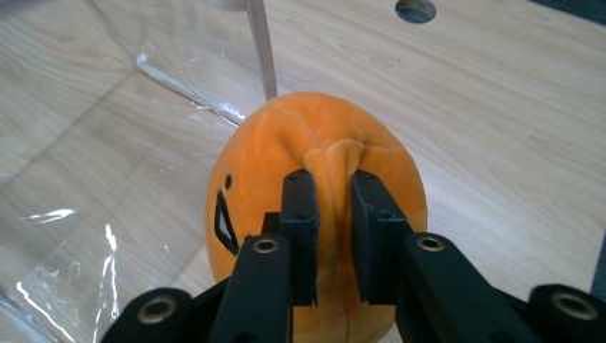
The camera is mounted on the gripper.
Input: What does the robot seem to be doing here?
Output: Gripping a plush toy
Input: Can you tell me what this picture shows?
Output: A black two-fingered gripper is pinching a round orange plush toy above a light wood-grain surface, with clear plastic beside it.
Input: How far away from the viewer does the orange plush at (x=333, y=203) sit? Round it.
Output: 10 cm
Input: Which is nearer in depth, the spot at (x=392, y=217) or the spot at (x=533, y=42)?
Output: The spot at (x=392, y=217)
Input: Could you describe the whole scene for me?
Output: A round orange plush with a black-and-white face marking is held between two black gripper fingers, which pinch its fabric into a fold. Shiny transparent plastic, which looks like a clear bag, lies to the left on a light wood-grain surface. There is a round hole in the surface near the top, and dark areas show at the right edges.
